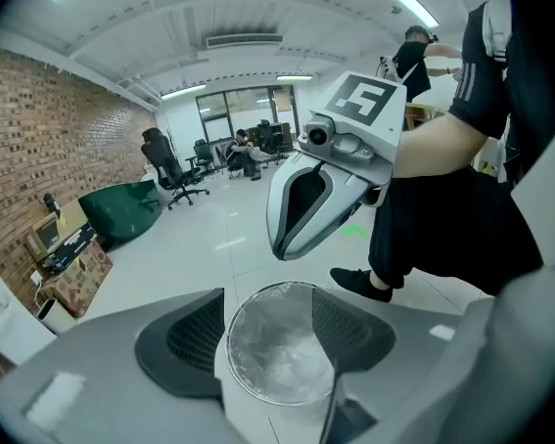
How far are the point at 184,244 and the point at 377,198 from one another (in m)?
1.258

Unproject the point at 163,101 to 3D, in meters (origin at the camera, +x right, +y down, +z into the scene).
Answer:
(-3.184, -3.492, 2.799)

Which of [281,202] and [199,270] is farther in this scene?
[199,270]

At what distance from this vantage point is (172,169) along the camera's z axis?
1602mm

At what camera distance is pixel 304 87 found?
3931 millimetres

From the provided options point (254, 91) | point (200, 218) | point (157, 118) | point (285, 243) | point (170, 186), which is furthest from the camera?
point (254, 91)

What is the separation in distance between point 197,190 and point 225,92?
3600 millimetres

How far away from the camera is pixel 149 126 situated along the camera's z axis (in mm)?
2607

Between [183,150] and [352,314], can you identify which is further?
[183,150]

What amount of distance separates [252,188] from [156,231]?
4.433 ft

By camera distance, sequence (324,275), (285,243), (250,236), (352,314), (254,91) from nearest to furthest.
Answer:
(352,314) < (285,243) < (324,275) < (250,236) < (254,91)

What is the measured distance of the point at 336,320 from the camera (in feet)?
0.222

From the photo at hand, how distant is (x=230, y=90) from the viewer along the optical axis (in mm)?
3400

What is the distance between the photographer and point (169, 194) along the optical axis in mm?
1961

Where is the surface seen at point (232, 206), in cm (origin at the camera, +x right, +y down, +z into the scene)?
(-49.4, -16.8, 157.2)

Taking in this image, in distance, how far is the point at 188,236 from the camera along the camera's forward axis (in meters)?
1.159

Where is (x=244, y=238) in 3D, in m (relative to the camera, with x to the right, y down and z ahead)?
(-0.236, 0.116, 1.030)

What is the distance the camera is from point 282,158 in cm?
385.7

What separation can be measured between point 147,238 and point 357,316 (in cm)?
184.4

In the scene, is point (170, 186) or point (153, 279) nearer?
point (153, 279)

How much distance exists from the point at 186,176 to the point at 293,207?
2.158m

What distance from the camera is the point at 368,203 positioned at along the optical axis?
153 millimetres

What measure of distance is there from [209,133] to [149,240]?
3.987 metres
